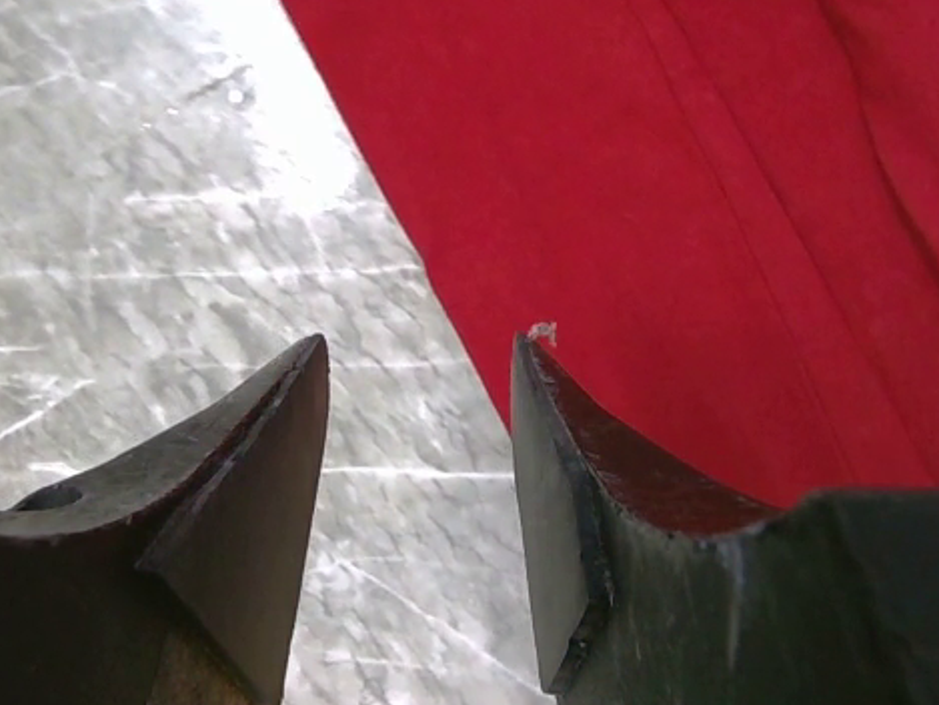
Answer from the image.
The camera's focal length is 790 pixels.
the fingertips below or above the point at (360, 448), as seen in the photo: above
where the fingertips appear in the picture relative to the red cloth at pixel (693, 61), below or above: below
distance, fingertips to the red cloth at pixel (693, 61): 6.1in
